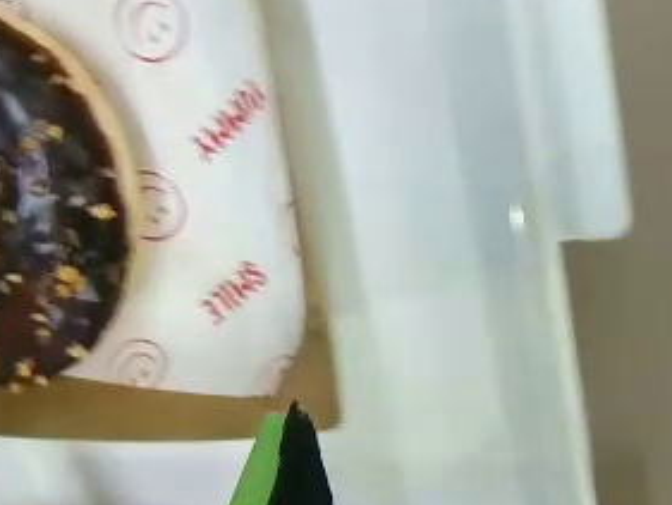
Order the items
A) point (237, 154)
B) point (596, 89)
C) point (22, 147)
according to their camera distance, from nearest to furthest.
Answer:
point (596, 89)
point (22, 147)
point (237, 154)

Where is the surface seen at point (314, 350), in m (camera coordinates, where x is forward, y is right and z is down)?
(0.214, -0.006, 0.024)

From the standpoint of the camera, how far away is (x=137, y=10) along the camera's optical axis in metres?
0.195

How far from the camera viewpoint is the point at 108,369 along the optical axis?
0.225 metres

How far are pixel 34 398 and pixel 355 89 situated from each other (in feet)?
0.384

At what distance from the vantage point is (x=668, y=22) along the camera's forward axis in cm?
17.5

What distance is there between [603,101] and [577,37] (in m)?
0.014

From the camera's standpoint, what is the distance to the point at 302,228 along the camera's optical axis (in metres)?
0.207

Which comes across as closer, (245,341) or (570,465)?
(570,465)

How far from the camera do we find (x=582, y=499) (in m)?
0.201

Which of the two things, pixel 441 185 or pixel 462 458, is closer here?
pixel 441 185

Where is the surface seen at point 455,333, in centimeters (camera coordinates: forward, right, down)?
(20.9, 2.9, 2.0)

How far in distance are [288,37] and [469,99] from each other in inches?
1.69

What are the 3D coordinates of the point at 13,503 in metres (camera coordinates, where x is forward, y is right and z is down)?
(0.268, -0.108, 0.084)

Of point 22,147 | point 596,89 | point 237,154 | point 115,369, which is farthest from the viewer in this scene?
point 115,369

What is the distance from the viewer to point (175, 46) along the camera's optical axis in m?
0.197

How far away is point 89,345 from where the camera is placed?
202 mm

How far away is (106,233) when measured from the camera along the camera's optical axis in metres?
0.189

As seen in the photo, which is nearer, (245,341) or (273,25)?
(273,25)

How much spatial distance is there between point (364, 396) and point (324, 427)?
1.6 centimetres

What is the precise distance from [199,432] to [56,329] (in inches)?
1.62

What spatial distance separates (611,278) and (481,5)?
0.238 ft

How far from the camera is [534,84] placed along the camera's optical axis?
0.164 m
